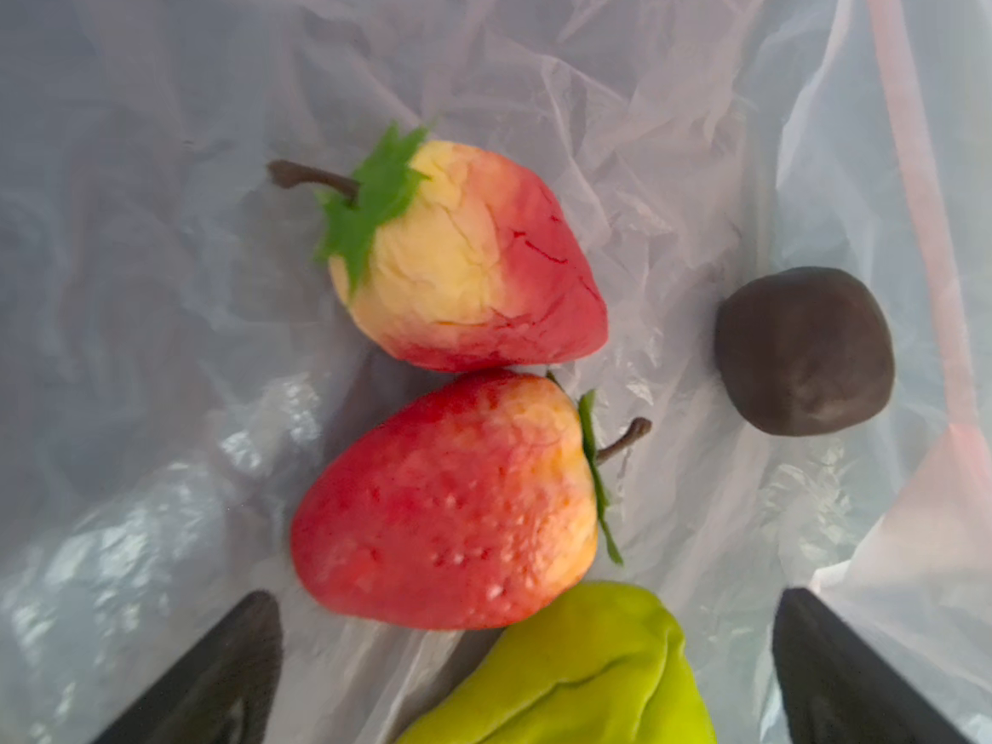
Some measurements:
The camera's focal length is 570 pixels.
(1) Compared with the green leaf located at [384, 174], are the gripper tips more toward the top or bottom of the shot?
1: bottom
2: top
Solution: 1: bottom
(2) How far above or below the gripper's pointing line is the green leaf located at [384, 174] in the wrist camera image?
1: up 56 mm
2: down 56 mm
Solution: 1: up 56 mm
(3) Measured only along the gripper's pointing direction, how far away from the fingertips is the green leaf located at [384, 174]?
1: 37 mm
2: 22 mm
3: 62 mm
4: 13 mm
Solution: 3: 62 mm
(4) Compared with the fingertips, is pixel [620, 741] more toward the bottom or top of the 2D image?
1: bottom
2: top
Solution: 1: bottom
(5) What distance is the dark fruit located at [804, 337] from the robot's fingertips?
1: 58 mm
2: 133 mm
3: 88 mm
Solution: 2: 133 mm
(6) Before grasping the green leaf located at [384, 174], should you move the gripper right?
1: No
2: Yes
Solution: 1: No
